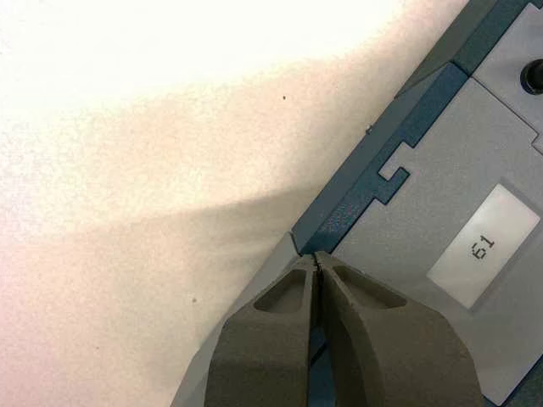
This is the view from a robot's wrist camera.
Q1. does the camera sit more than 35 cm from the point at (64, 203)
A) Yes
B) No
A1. B) No

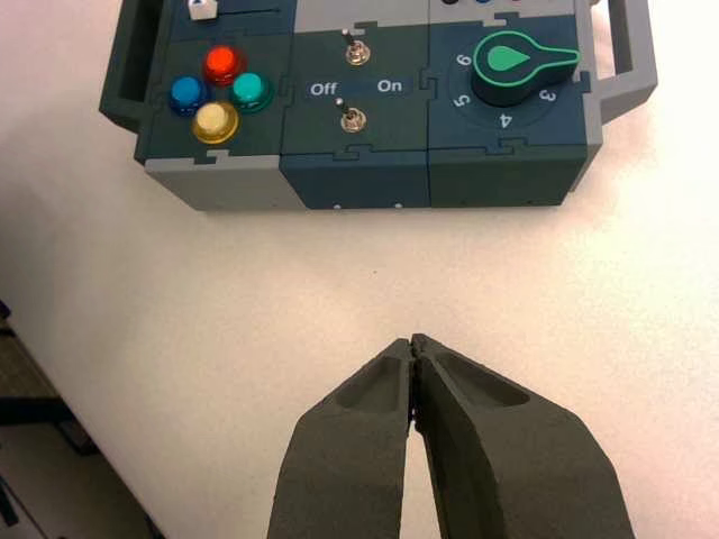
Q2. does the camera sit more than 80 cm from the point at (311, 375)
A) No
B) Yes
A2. A) No

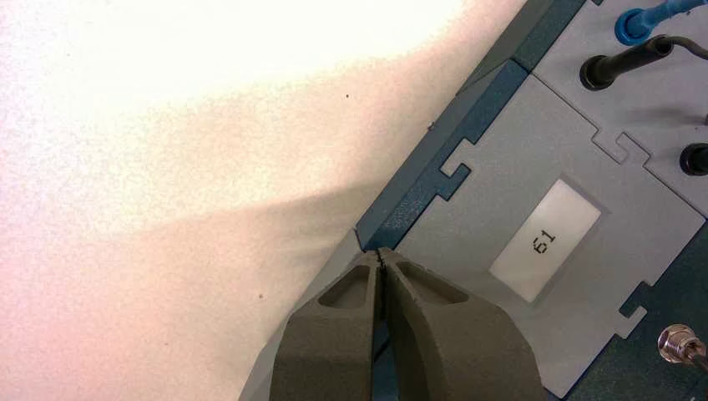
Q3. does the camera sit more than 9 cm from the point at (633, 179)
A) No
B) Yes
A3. B) Yes

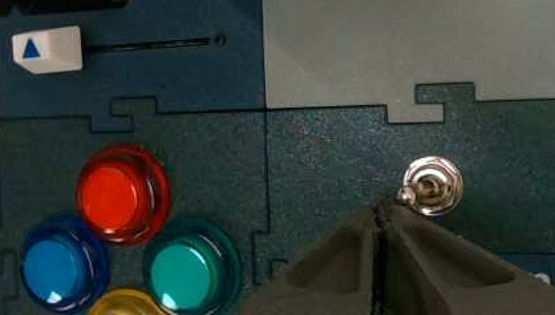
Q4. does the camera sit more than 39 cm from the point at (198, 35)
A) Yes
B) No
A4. B) No

